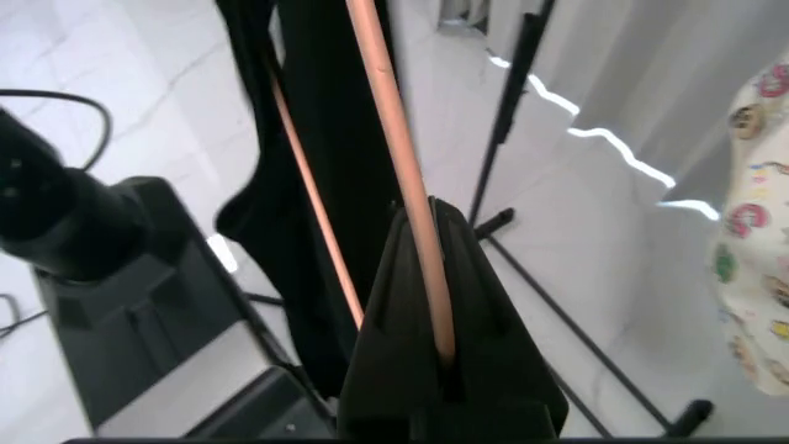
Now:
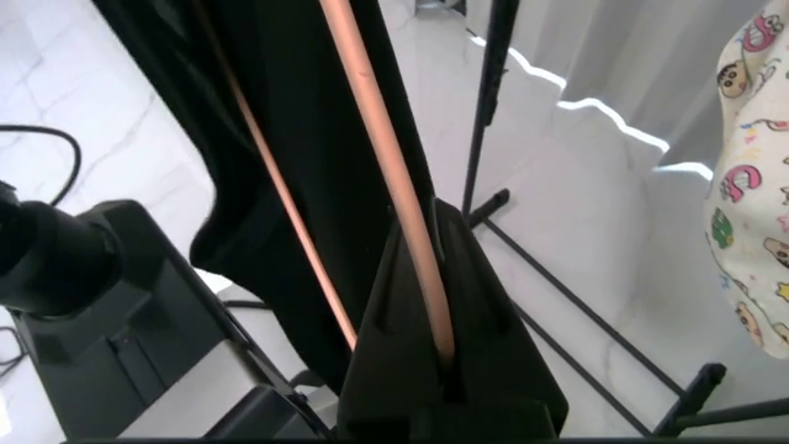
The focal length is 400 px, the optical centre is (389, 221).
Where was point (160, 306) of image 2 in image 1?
[181, 283]
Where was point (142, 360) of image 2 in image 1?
[160, 332]
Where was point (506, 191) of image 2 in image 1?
[510, 210]
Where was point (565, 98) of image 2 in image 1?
[576, 125]
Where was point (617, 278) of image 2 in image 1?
[613, 306]
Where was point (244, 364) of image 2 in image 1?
[259, 345]
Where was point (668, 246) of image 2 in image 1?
[666, 279]
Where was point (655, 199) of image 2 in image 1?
[656, 232]
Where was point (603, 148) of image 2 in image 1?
[610, 177]
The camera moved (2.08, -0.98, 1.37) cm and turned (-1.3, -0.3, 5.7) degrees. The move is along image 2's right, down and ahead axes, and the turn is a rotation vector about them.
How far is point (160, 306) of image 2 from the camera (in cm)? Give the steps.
Same point in image 1: (181, 283)
Lens distortion: small
With the camera's turn undone = (181, 283) rotated by (1.3, 0.3, -5.7) degrees = (191, 294)
Parallax in x = 191 - 160 = 31 px
Pixels from centre = 191 - 389 = -198 px
Depth = (focal length * move right - pixels from centre * move ahead) / parallax = (400 * 2.08 - (-198) * 1.37) / 31 = (832 - (-271.26)) / 31 = 1103.26 / 31 = 35.6 cm
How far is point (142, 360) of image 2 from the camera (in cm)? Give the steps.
Same point in image 1: (160, 332)
Lens distortion: small
With the camera's turn undone = (160, 332) rotated by (1.3, 0.3, -5.7) degrees = (176, 344)
Parallax in x = 176 - 142 = 34 px
Pixels from centre = 176 - 389 = -213 px
Depth = (focal length * move right - pixels from centre * move ahead) / parallax = (400 * 2.08 - (-213) * 1.37) / 34 = (832 - (-291.81)) / 34 = 1123.81 / 34 = 33.1 cm
